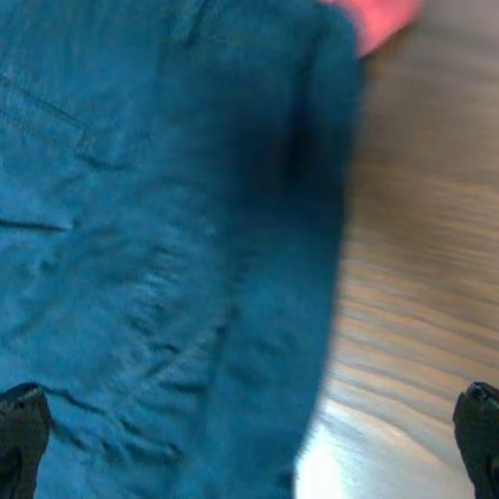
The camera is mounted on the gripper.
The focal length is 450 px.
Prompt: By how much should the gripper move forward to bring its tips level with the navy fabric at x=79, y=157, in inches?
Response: 5.8

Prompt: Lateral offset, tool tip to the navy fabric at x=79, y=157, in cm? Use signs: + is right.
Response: -8.6

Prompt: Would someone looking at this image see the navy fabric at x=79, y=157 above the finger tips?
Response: yes

